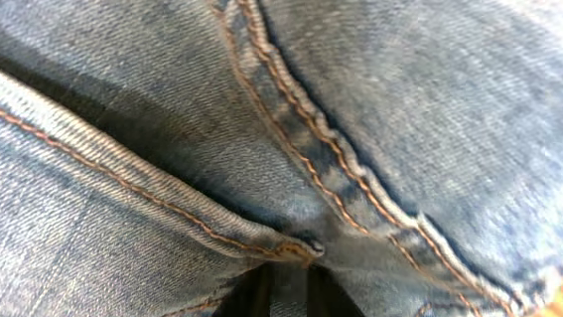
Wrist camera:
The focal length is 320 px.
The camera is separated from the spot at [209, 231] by 95 millimeters.
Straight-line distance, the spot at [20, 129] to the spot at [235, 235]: 64 millimeters.
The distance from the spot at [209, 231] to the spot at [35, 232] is 49 millimeters.
